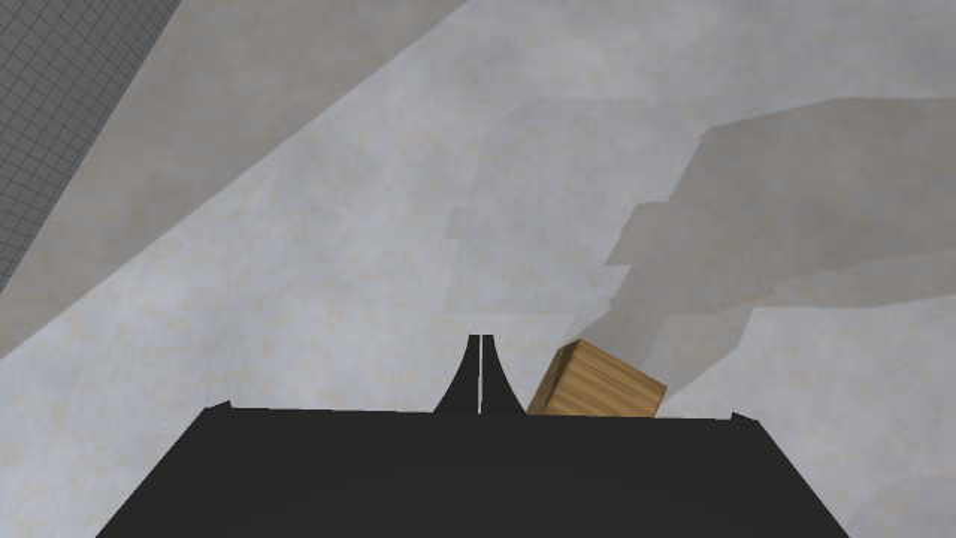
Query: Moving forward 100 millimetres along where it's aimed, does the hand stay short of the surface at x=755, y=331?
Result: no
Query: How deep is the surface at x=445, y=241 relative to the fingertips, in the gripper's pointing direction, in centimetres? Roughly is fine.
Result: 7
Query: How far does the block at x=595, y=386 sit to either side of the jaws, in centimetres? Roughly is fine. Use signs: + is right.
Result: +4
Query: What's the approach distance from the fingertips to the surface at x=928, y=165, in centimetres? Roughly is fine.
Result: 10
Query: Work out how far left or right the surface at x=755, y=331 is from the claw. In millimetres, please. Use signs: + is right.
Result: +125
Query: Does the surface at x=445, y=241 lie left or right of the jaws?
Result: left
